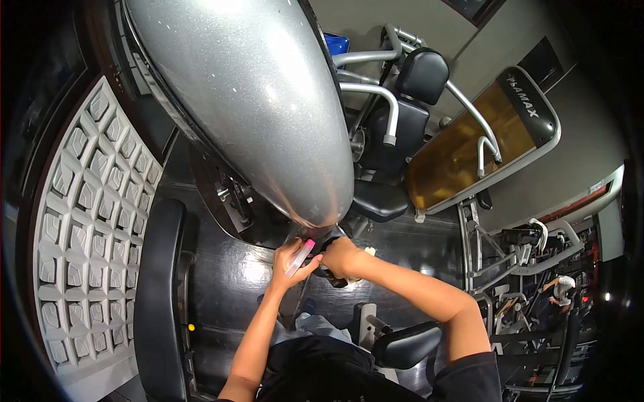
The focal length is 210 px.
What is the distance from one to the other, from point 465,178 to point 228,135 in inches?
73.18

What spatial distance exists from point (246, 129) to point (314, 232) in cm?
31.8

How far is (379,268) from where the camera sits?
1.079 feet

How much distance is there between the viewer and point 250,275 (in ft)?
4.13

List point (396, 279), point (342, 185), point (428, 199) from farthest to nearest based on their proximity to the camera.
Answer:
1. point (428, 199)
2. point (396, 279)
3. point (342, 185)

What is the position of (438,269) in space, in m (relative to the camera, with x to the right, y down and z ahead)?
(1.133, 0.614, 1.699)

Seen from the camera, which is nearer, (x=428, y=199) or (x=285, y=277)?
(x=285, y=277)

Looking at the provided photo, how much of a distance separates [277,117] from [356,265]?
11.19 inches

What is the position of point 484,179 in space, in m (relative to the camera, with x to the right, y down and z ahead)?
(1.055, -0.170, 1.021)

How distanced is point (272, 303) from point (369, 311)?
1.13 metres

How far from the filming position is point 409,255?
163.2 centimetres

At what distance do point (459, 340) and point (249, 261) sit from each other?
1.30 metres

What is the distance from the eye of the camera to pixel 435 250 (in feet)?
5.69

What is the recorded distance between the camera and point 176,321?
2.224 ft

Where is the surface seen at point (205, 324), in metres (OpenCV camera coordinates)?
(-0.776, 0.794, 1.045)

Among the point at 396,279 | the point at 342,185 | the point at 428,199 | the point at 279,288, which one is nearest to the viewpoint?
the point at 342,185

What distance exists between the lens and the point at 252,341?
1.084 ft

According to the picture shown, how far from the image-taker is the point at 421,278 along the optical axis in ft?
1.00

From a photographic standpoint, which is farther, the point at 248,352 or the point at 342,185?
the point at 248,352

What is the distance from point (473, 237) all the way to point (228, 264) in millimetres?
2199

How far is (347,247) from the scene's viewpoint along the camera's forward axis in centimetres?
38.9

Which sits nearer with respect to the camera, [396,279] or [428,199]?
[396,279]

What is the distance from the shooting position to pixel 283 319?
1.22 m
